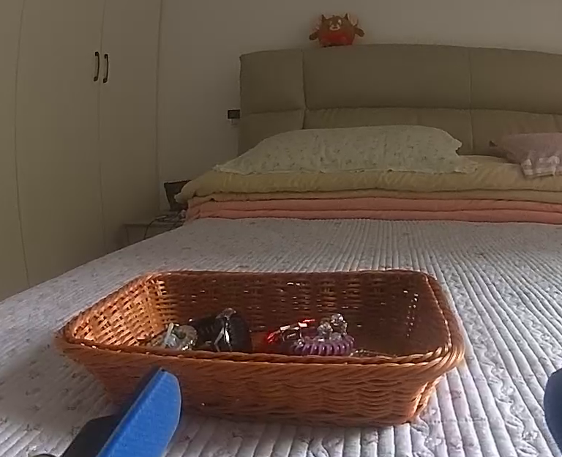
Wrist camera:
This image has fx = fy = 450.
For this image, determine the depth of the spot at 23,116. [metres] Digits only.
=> 1.351
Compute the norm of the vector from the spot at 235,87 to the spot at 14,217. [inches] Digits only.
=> 45.9
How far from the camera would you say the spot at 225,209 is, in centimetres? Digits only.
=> 128.8
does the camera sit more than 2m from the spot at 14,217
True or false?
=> false
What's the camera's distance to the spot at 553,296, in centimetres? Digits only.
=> 49.6
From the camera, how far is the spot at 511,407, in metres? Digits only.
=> 0.277
